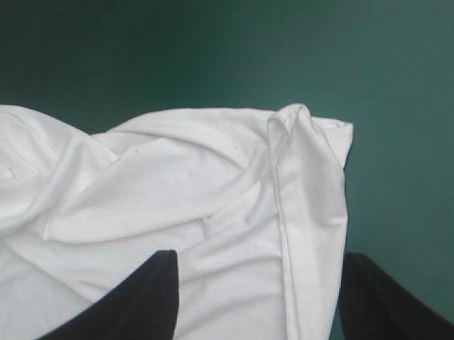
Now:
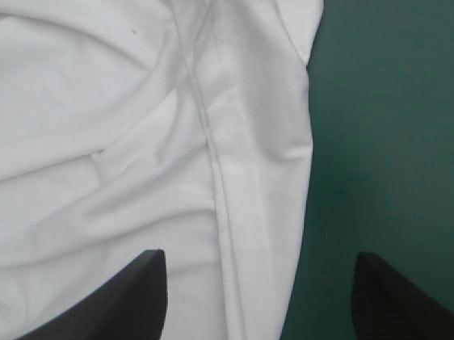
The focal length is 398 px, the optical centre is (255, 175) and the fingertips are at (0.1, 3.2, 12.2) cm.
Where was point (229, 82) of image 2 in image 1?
[295, 176]
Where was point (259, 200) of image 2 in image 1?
[311, 251]
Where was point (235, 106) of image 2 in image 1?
[298, 190]
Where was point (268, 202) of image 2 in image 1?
[317, 253]
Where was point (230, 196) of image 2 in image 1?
[292, 248]
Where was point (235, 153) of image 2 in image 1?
[296, 220]
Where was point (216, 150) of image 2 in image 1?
[283, 218]
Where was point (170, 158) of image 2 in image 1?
[255, 221]
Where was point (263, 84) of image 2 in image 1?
[316, 178]
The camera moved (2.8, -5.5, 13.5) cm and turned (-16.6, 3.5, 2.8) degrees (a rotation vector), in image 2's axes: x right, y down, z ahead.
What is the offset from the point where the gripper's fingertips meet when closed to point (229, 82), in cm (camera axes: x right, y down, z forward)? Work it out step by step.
Match in image 1: (295, 176)
Lens distortion: small
Corrected for the turn = (295, 176) rotated by (16.6, -3.5, -2.8) degrees = (269, 56)
Parallax in x = 269 - 229 = 40 px
Pixels from centre = 269 - 255 = 14 px
Depth = (focal length * move right - pixels from centre * move ahead) / parallax = (398 * 2.8 - 14 * 13.5) / 40 = (1114.4 - 189) / 40 = 925.4 / 40 = 23.1 cm
Right of the camera = (x - centre x) * depth / focal length = (229 - 255) * 23.1 / 398 = -1.5 cm
Down from the camera = (y - centre y) * depth / focal length = (82 - 175) * 23.1 / 398 = -5.4 cm
From the fingertips = (right, down, depth) - fingertips = (-1.5, -5.4, 23.1) - (0.1, 3.2, 12.2) = (-1.6, -8.6, 10.9) cm
Would closing now pinch that exact spot? no
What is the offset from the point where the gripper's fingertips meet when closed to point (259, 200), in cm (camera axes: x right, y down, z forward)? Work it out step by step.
Match in image 1: (311, 251)
Lens distortion: small
Corrected for the turn = (311, 251) rotated by (16.6, -3.5, -2.8) degrees = (286, 132)
Parallax in y = 132 - 200 = -68 px
Pixels from centre = 132 - 175 = -43 px
Depth = (focal length * move down - pixels from centre * move ahead) / parallax = (398 * (-5.5) - (-43) * 13.5) / (-68) = (-2189 - (-580.5)) / (-68) = -1608.5 / (-68) = 23.7 cm
Right of the camera = (x - centre x) * depth / focal length = (259 - 255) * 23.7 / 398 = 0.2 cm
Down from the camera = (y - centre y) * depth / focal length = (200 - 175) * 23.7 / 398 = 1.5 cm
From the fingertips = (right, down, depth) - fingertips = (0.2, 1.5, 23.7) - (0.1, 3.2, 12.2) = (0.1, -1.7, 11.5) cm
Would closing now pinch that exact spot? no
